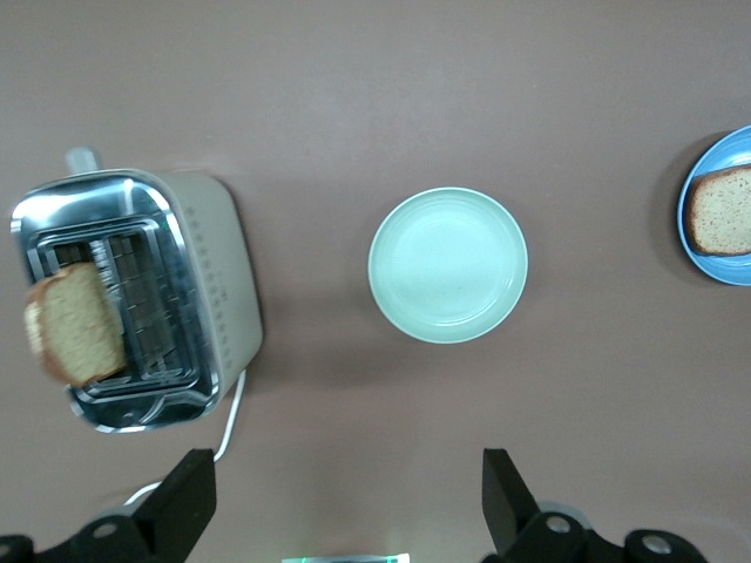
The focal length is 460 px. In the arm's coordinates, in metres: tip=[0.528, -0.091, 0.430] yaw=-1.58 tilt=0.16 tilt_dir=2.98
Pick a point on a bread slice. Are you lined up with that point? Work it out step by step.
Bread slice: at (74, 334)
Going straight down, the gripper lands at: (378, 254)
Error right in the picture ~ -0.267 m
Error up in the picture ~ -0.034 m
Picture right, in the arm's axes = (cos(yaw), sin(yaw)) = (cos(-1.58), sin(-1.58)) = (-0.009, -1.000)
Picture up, in the arm's axes = (-sin(yaw), cos(yaw)) = (1.000, -0.009)
Move = error right * picture right + error up * picture up = -0.267 * (-0.009, -1.000) + (-0.034) * (1.000, -0.009) = (-0.032, 0.267) m
Target = tip + move = (0.528, -0.091) + (-0.032, 0.267) = (0.496, 0.176) m
Distance to move = sqrt((-0.032)**2 + 0.267**2) = 0.269 m
Lined up (within 0.02 m)? 0.269 >= 0.02, so no
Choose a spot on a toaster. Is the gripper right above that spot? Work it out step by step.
Toaster: at (160, 235)
Going straight down, the gripper lands at: (378, 254)
Error right in the picture ~ -0.190 m
Error up in the picture ~ 0.049 m
Picture right, in the arm's axes = (cos(yaw), sin(yaw)) = (cos(-1.58), sin(-1.58)) = (-0.009, -1.000)
Picture up, in the arm's axes = (-sin(yaw), cos(yaw)) = (1.000, -0.009)
Move = error right * picture right + error up * picture up = -0.190 * (-0.009, -1.000) + 0.049 * (1.000, -0.009) = (0.051, 0.190) m
Target = tip + move = (0.528, -0.091) + (0.051, 0.190) = (0.579, 0.099) m
Distance to move = sqrt(0.051**2 + 0.190**2) = 0.197 m
Lined up (within 0.02 m)? 0.197 >= 0.02, so no
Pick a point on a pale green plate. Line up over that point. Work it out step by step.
Pale green plate: at (447, 263)
Going straight down, the gripper lands at: (378, 254)
Error right in the picture ~ 0.088 m
Error up in the picture ~ -0.014 m
Picture right, in the arm's axes = (cos(yaw), sin(yaw)) = (cos(-1.58), sin(-1.58)) = (-0.009, -1.000)
Picture up, in the arm's axes = (-sin(yaw), cos(yaw)) = (1.000, -0.009)
Move = error right * picture right + error up * picture up = 0.088 * (-0.009, -1.000) + (-0.014) * (1.000, -0.009) = (-0.015, -0.088) m
Target = tip + move = (0.528, -0.091) + (-0.015, -0.088) = (0.513, -0.179) m
Distance to move = sqrt((-0.015)**2 + (-0.088)**2) = 0.089 m
Lined up already (within 0.02 m)? 0.089 >= 0.02, so no
